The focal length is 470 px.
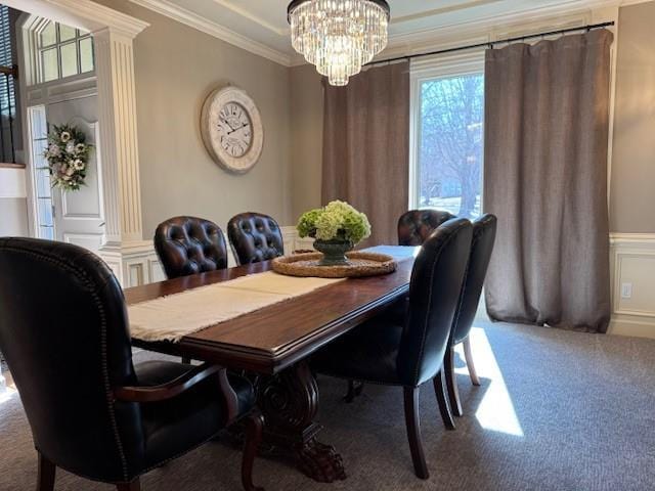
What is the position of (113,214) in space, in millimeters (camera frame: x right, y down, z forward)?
(-1488, -217, 3232)

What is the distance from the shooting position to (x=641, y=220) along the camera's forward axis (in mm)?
3451

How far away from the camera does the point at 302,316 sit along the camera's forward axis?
1535mm

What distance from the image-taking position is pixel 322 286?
2.01 metres

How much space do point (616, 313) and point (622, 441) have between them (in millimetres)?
1815

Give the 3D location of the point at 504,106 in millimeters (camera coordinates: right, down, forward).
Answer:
(1395, -1096, 3680)

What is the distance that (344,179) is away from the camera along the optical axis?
4473 mm

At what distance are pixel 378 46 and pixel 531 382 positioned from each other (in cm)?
208

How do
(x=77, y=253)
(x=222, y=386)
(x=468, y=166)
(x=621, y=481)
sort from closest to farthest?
(x=77, y=253), (x=222, y=386), (x=621, y=481), (x=468, y=166)

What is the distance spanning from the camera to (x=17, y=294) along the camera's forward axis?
1142 mm

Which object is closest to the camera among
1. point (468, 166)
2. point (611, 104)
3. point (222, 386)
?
point (222, 386)

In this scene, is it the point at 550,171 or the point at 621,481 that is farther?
the point at 550,171

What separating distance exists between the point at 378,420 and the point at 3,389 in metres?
2.06

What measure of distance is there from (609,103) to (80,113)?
4.17 metres

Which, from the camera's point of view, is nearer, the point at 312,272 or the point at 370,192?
the point at 312,272

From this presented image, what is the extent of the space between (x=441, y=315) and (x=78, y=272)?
49.7 inches

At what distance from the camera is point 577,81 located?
3436mm

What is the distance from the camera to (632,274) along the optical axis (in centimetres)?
351

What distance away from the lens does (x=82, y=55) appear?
12.7 feet

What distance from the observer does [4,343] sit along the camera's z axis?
127 cm

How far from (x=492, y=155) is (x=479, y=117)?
43 centimetres

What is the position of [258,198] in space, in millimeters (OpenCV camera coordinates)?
(-664, -448, 4477)
